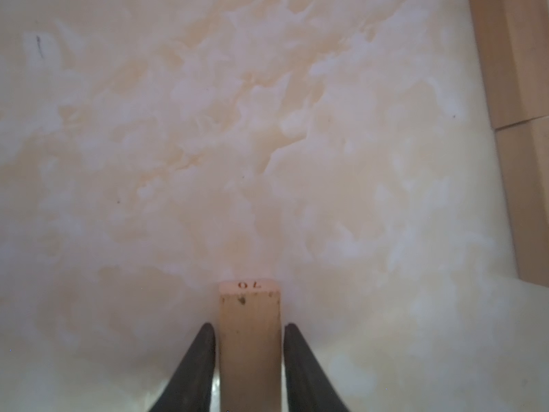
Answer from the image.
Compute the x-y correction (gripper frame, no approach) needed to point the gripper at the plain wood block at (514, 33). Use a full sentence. To center the plain wood block at (514, 33) on the tool axis, the gripper moves 0.123 m to the right and 0.106 m up.
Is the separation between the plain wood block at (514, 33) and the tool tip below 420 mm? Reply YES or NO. YES
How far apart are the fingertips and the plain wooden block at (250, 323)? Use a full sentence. Right now, the plain wooden block at (250, 323) is 0.013 m from the gripper tips.
